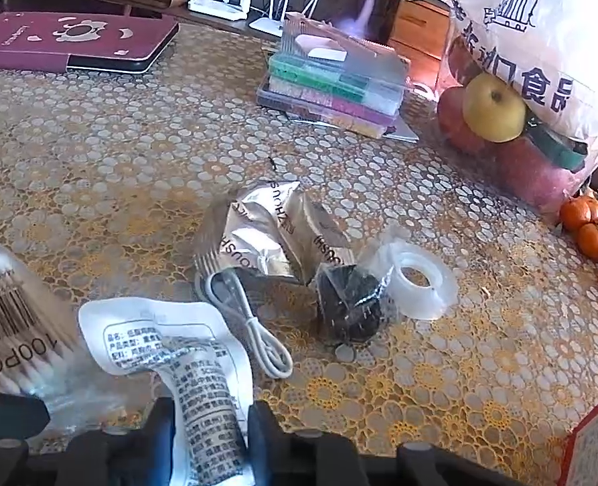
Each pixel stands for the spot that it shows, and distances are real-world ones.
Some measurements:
how far apart point column 3, row 26 and point column 110, row 371

0.569 metres

camera to point column 443, row 57 longer than camera to point column 110, row 371?

yes

Find the distance between point column 428, row 345 and the camera.

0.290 metres

If I'm looking through this camera, how far away is point column 382, row 7?

1.541 metres

depth check: point column 519, row 175 vs point column 258, row 71, which is farther

point column 258, row 71

What's the distance between point column 258, row 71 and point column 428, row 345?

0.383 metres

Say the depth of point column 3, row 26.

0.497 metres

Point column 443, row 57 is how far from point column 382, row 7?

1.208 metres

